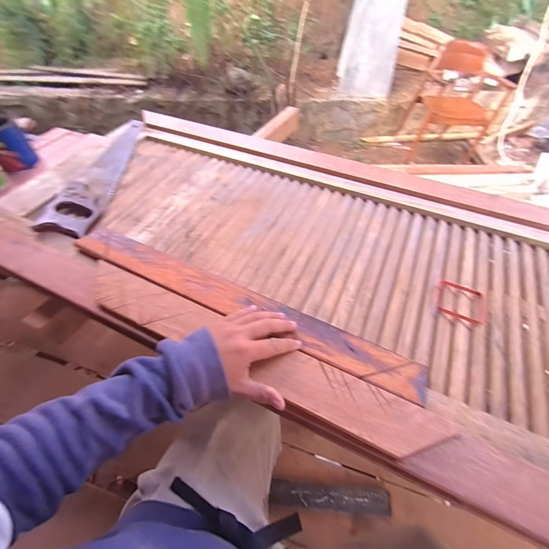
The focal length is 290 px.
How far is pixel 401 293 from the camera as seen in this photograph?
1.629ft

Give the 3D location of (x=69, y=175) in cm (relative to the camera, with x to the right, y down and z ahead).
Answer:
(-50.2, -24.3, 70.6)

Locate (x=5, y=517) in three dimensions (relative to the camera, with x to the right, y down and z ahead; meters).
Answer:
(-0.230, 0.208, 0.246)

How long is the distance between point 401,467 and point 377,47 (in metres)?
2.812

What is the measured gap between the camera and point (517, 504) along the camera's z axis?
0.302 m

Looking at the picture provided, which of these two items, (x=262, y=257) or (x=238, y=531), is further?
(x=262, y=257)

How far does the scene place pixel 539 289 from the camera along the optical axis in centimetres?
50.3

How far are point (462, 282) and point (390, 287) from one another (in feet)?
0.426

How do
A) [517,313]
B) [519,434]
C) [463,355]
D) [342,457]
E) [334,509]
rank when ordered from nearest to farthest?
[519,434] → [463,355] → [517,313] → [334,509] → [342,457]

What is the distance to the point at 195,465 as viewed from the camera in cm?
44.3

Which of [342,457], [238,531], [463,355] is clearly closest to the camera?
[238,531]

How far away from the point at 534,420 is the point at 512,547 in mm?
435

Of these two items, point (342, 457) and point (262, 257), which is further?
point (342, 457)

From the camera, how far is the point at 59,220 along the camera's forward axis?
22.82 inches

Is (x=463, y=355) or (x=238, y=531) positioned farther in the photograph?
(x=463, y=355)

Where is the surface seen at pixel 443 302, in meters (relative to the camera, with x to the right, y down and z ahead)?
(0.288, 0.047, 0.491)

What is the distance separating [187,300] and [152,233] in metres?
0.219

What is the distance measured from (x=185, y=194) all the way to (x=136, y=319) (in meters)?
0.347

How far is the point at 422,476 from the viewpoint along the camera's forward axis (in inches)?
12.64

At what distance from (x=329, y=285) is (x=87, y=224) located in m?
0.493

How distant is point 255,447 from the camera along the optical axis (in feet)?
1.695

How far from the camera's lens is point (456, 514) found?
0.648m

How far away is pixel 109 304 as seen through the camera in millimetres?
445
